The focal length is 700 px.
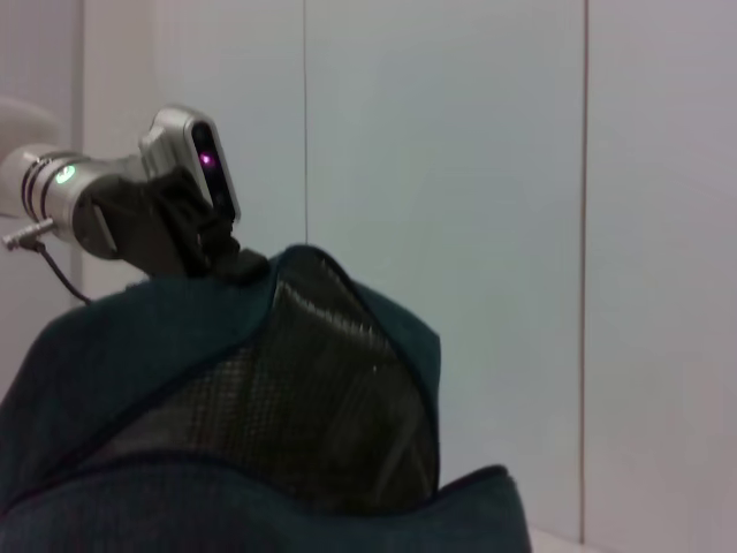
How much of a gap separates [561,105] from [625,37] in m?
0.064

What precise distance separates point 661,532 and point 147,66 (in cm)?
90.7

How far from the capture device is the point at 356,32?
691 millimetres

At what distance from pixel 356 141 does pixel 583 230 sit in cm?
26.7

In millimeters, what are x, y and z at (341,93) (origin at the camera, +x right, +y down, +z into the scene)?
(-36, -189, 713)

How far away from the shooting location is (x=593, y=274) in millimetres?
522

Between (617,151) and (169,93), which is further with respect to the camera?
(169,93)

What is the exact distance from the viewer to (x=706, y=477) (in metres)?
0.476

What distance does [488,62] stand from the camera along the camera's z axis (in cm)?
57.5

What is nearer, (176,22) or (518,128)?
(518,128)

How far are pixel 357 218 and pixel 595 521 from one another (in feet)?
1.155

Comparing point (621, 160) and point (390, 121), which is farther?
point (390, 121)

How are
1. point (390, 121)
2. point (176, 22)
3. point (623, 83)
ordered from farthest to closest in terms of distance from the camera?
point (176, 22), point (390, 121), point (623, 83)

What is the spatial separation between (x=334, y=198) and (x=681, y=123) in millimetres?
359

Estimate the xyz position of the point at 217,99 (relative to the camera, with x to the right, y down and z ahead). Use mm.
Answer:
(-204, -229, 897)

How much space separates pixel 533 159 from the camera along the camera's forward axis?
551 mm

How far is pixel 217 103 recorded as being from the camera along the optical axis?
2.945ft

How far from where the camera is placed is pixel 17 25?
1211mm

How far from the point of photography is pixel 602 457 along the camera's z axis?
529 mm

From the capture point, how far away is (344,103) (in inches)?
27.91

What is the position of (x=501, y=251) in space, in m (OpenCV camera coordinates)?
(0.104, -0.022, 0.578)

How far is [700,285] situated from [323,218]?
1.299 ft

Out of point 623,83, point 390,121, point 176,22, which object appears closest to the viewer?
point 623,83
